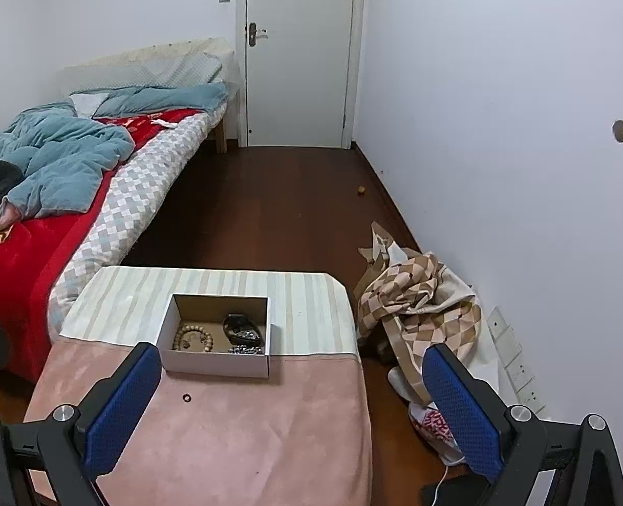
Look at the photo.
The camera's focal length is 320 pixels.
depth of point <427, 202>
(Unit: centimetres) 132.6 cm.
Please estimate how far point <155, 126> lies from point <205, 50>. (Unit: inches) 38.9 in.
